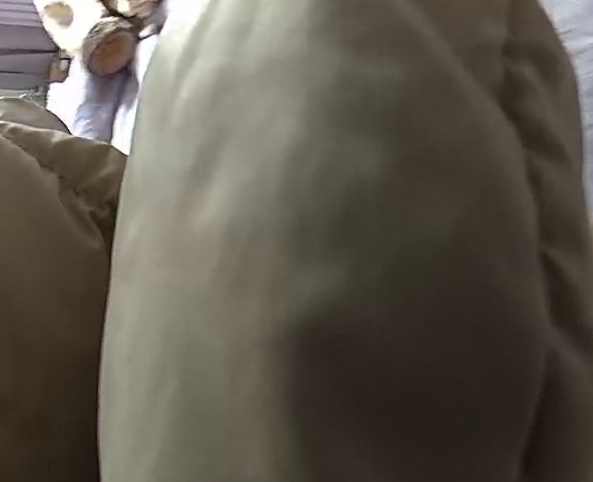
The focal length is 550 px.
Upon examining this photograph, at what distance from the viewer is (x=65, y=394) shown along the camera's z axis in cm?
8.8

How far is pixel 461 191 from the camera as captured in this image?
52mm

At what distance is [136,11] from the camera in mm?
678

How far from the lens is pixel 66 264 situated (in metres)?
0.09

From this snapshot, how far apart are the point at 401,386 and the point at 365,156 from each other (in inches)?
0.90

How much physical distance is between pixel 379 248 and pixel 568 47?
0.19 m

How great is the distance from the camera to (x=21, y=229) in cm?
8.8

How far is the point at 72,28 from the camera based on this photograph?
2.475 feet

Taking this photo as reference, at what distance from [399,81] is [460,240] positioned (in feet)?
0.06

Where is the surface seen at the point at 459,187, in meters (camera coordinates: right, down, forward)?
(0.016, -0.006, 0.053)

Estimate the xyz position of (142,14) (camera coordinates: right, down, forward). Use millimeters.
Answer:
(-197, -320, 683)

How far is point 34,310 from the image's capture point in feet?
0.29

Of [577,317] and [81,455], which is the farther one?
[81,455]

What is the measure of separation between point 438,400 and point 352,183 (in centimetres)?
2.3

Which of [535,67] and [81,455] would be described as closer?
[535,67]

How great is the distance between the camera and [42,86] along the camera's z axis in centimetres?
212.3

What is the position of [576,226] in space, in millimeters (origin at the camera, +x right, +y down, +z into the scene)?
(32, -3, 58)

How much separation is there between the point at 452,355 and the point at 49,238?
0.07 meters

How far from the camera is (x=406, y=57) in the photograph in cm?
5.6

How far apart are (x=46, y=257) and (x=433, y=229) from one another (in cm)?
6.8
